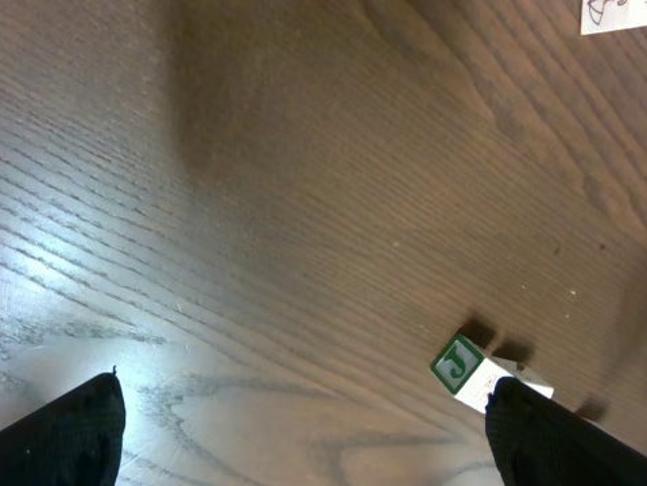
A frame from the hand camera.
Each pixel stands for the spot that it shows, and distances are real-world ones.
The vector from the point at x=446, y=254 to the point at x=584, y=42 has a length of fourteen centimetres.
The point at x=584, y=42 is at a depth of twenty-five centimetres.
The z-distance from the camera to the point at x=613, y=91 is twenty-six centimetres.
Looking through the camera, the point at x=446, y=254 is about twenty-six centimetres away.
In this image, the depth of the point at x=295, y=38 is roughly twenty centimetres.
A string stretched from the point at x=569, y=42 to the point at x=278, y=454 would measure twenty-nine centimetres.
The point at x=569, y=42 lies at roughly twenty-four centimetres from the camera.
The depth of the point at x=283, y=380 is twenty-five centimetres.
